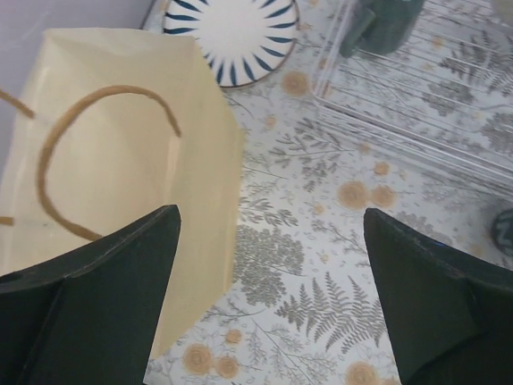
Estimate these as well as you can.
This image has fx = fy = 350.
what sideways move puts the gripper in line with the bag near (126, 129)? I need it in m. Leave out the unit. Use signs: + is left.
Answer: 0.138
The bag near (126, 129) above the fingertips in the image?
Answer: yes
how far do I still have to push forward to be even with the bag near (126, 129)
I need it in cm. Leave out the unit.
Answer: 15.9
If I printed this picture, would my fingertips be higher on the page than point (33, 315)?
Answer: yes
